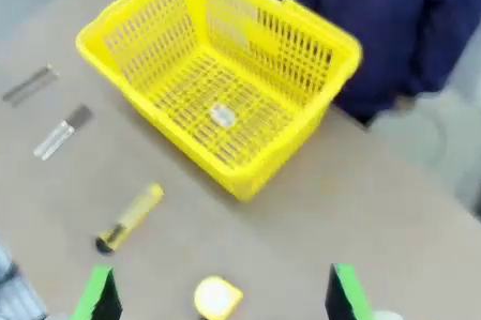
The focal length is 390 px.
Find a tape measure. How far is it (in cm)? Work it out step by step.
Position in the image: (218, 299)
Edge pixels: (194, 304), (233, 313)
Size in the image = √((233 − 194)² + (313 − 304)²) = 40 px
Real size ≈ 5.7 cm
Depth = focal length × real size ÷ size in the image = 390 × 5.7 ÷ 40 = 55.6 cm
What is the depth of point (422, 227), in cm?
55.1
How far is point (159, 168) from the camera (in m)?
0.656
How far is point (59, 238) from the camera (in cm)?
62.0
